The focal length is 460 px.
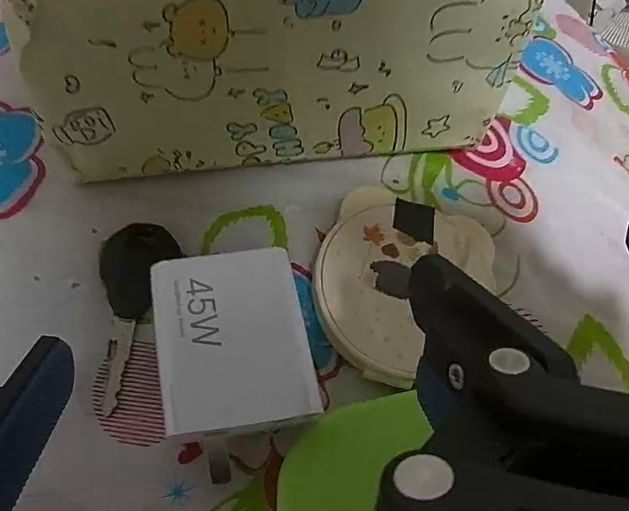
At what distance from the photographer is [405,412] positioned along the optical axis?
0.148 m

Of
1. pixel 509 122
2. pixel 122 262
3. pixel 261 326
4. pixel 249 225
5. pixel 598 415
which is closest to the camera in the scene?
pixel 598 415

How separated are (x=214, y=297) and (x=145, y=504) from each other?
7.3 cm

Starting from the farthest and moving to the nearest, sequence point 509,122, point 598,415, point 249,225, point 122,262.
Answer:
point 509,122
point 249,225
point 122,262
point 598,415

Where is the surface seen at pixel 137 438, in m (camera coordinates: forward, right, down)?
(0.136, -0.056, 0.062)

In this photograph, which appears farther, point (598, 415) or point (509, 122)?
point (509, 122)

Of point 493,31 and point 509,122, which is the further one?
point 509,122

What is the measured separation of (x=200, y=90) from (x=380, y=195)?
85mm

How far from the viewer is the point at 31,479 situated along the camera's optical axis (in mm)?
121

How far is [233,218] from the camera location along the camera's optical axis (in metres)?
0.183

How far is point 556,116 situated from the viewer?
0.253 metres

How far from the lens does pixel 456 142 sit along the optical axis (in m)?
0.208

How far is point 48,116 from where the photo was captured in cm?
13.7

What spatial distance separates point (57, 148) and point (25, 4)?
0.068m

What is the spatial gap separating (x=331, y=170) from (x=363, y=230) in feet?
0.126

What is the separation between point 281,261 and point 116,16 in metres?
0.092

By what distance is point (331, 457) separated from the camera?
0.449 feet

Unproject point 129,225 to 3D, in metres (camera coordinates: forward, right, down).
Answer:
(0.170, -0.072, -0.011)

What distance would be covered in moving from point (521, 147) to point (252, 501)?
0.216 metres

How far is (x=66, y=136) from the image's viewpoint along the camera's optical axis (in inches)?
5.82

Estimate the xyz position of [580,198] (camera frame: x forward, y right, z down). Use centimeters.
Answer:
(22.1, 14.7, -2.7)

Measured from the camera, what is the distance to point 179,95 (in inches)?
5.82

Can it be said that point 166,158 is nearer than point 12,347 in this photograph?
No
